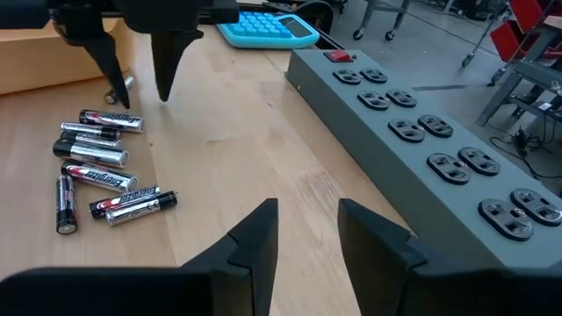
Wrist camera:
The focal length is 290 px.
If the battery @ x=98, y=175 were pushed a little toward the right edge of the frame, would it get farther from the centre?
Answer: no
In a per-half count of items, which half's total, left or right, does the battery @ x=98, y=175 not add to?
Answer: right
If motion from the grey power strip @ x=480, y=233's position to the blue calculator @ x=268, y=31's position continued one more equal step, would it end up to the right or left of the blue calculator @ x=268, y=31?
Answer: left
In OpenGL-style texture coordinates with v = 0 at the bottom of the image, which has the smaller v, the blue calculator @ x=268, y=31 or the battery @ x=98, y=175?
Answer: the battery
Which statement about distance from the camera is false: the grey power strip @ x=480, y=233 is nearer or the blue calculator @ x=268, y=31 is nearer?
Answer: the blue calculator is nearer
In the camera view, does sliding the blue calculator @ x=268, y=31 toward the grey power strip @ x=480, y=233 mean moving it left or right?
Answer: right
